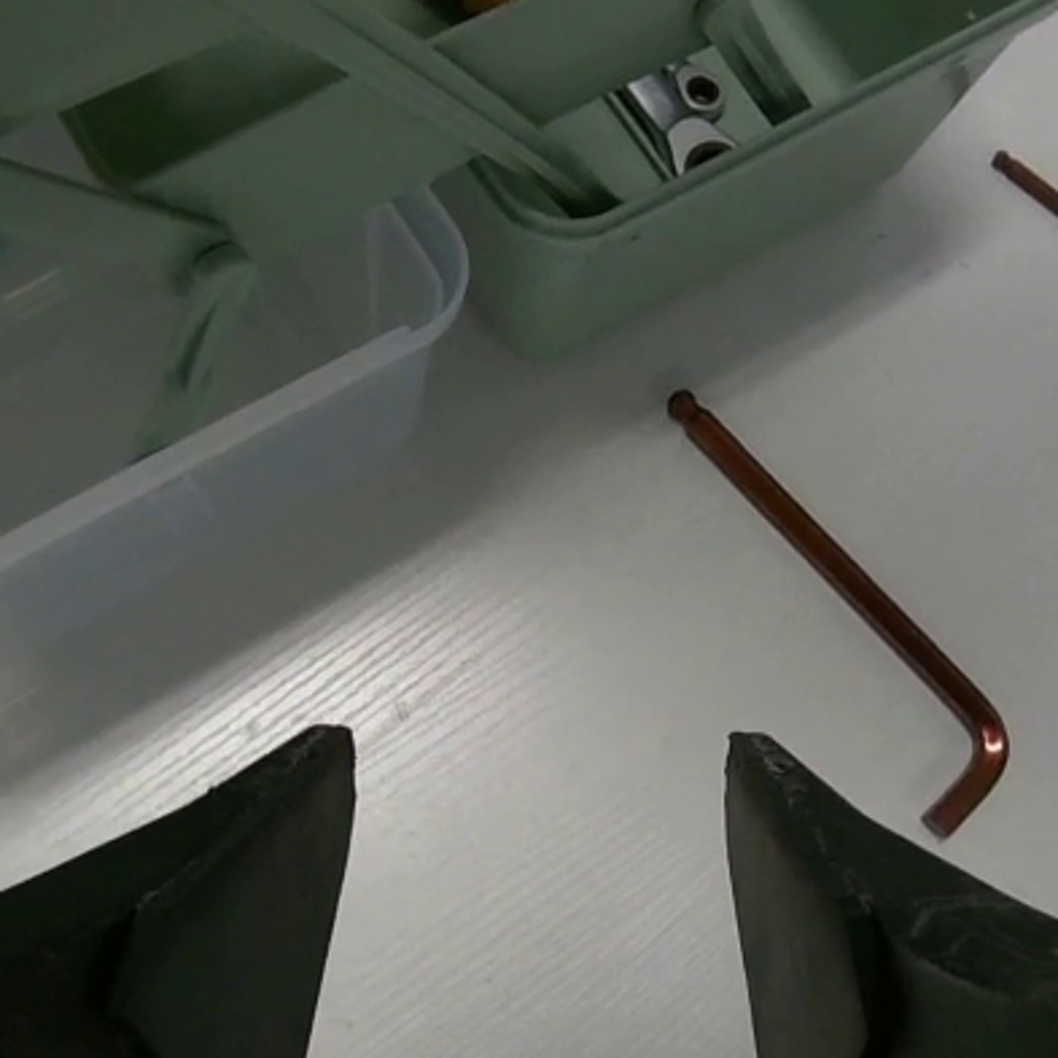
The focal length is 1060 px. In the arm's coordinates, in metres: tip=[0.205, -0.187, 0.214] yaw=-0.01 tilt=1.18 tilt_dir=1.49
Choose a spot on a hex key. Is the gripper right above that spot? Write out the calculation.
Hex key: at (989, 744)
Spot straight below the gripper: (460, 861)
Gap right in the picture: about 0.182 m
Gap up in the picture: about 0.041 m
Picture right, in the arm's axes = (cos(yaw), sin(yaw)) = (cos(-0.01), sin(-0.01)) = (1.000, -0.010)
Picture up, in the arm's axes = (-sin(yaw), cos(yaw)) = (0.010, 1.000)
Move = gap right * picture right + gap up * picture up = 0.182 * (1.000, -0.010) + 0.041 * (0.010, 1.000) = (0.182, 0.039) m
Goal = tip + move = (0.205, -0.187) + (0.182, 0.039) = (0.387, -0.148) m
Length of the move = sqrt(0.182^2 + 0.039^2) = 0.186 m
Lined up (within 0.02 m)? 0.186 >= 0.02, so no
